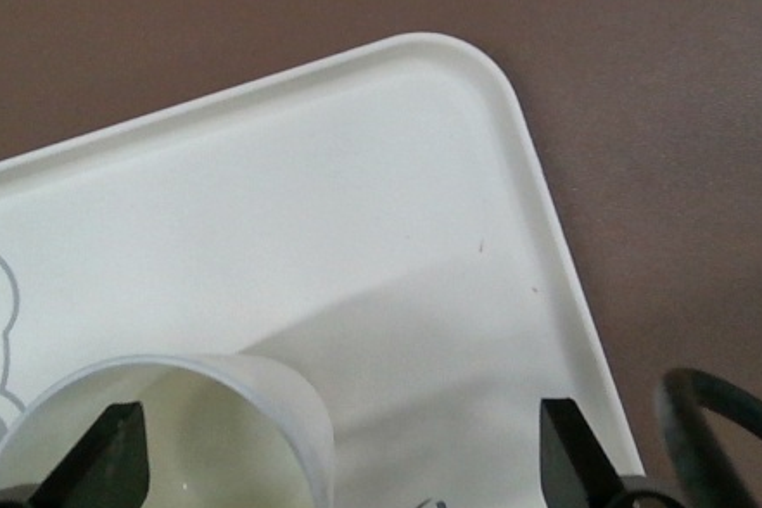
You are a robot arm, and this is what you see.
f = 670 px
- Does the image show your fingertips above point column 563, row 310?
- No.
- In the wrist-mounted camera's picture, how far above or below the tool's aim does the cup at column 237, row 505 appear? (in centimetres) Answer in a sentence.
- In the eye-in-hand camera, the up/down gap between the gripper's aim and the cup at column 237, row 505 is 5.5 cm down.
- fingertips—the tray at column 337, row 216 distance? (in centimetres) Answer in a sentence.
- Right now, the tray is 7.8 cm from the gripper tips.
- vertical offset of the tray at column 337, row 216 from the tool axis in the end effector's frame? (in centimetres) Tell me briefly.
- Move 3.5 cm up.
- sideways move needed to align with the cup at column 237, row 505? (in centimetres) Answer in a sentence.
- The arm's lateral step to align the jaws with the cup at column 237, row 505 is 3.7 cm to the left.
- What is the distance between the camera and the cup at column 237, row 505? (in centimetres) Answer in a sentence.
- Measured from the camera, the cup at column 237, row 505 is 21.5 cm away.
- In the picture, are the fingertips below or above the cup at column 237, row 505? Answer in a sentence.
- In the picture, the fingertips are above the cup at column 237, row 505.
